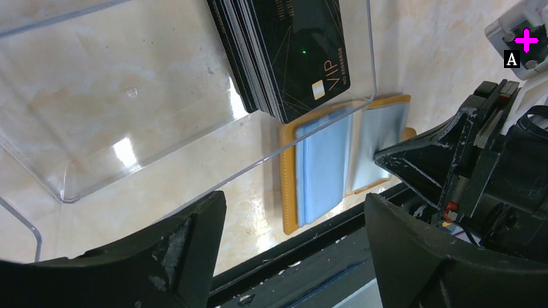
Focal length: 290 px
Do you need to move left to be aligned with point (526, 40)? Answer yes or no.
no
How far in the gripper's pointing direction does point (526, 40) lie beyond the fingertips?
75 mm
